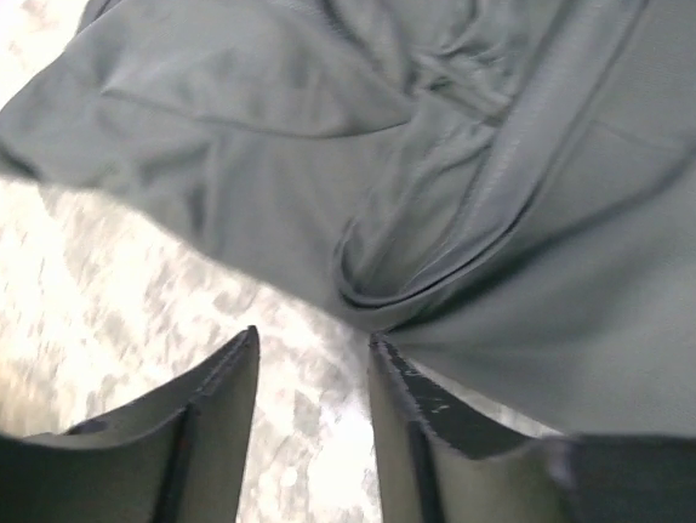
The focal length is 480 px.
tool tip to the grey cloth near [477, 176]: 110 millimetres.
